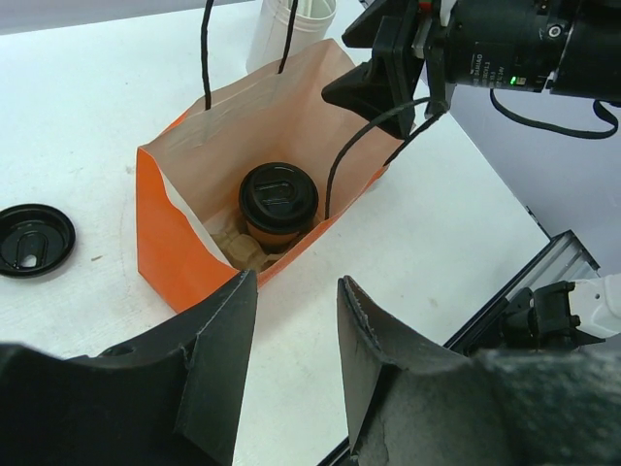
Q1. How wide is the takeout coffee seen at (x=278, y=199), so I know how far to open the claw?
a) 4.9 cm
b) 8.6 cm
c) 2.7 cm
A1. b

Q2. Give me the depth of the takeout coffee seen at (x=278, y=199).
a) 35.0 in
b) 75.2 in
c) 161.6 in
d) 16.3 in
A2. d

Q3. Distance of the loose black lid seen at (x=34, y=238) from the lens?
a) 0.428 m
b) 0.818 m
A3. a

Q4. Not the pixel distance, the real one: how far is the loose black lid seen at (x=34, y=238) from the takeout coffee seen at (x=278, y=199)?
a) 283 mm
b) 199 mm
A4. a

